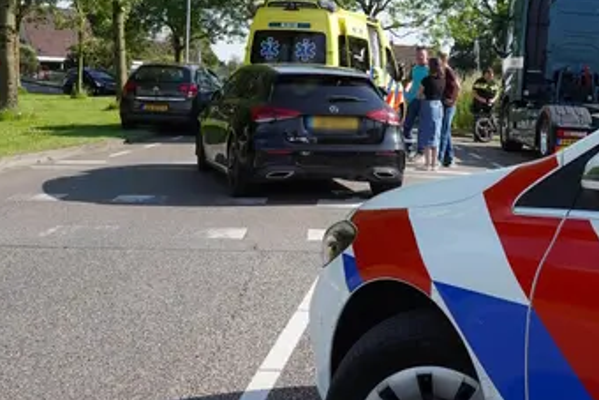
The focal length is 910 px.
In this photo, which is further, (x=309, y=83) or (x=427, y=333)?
(x=309, y=83)

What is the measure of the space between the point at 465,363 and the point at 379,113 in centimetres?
787

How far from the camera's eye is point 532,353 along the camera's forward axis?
7.70 ft

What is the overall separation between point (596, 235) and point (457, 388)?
707 mm

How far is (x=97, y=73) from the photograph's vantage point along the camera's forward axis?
63.0 meters

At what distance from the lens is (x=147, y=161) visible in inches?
597

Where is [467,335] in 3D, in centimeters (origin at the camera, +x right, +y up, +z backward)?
(48, -39, -258)

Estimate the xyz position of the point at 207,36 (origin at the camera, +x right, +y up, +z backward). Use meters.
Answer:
(-5.71, 10.31, -58.17)

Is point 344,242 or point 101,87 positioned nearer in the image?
point 344,242

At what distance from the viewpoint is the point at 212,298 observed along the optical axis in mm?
6180

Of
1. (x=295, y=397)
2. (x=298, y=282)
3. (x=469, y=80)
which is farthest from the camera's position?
(x=469, y=80)

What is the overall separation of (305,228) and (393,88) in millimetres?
12592

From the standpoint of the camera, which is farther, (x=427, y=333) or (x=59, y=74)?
(x=59, y=74)

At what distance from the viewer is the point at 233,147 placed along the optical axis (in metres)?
11.1

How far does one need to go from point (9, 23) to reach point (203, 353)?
19327 mm

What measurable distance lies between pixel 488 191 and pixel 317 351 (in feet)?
3.13

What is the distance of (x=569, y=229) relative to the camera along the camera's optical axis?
7.69ft

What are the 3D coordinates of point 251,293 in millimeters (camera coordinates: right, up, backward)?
(-314, -628, -6321)

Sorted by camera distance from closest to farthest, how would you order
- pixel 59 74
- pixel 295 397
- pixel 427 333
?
pixel 427 333
pixel 295 397
pixel 59 74

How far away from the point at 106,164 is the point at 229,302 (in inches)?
353

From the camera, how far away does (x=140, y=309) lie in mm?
5920

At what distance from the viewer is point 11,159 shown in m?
14.1

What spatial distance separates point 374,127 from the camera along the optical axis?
1037 centimetres
